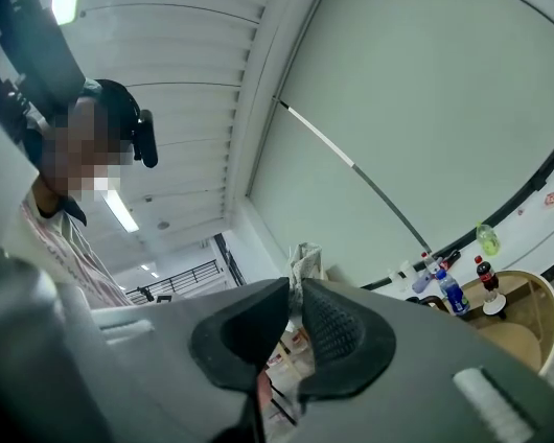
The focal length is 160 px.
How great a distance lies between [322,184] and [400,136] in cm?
78.0

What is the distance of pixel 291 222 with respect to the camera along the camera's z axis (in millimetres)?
2002

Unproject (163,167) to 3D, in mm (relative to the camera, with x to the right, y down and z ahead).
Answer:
(-1506, -655, 1805)

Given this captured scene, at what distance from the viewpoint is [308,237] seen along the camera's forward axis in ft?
5.975

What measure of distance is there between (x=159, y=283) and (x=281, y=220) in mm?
7187

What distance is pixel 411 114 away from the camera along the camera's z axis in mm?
603

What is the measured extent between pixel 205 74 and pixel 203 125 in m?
0.602

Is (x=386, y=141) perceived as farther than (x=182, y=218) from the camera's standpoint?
No

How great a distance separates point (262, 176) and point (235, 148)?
20.80 inches

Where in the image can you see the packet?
[302, 259]

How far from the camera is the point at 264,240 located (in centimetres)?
245.2

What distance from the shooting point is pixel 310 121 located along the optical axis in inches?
48.12

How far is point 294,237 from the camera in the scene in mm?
2060

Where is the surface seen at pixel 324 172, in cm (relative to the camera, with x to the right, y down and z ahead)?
(42.1, -43.2, 131.7)

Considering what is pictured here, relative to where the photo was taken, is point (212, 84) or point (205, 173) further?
point (205, 173)

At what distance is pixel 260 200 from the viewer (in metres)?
2.455

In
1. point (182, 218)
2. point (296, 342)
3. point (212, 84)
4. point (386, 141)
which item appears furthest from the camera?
point (182, 218)

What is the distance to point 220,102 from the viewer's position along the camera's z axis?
1.489 m
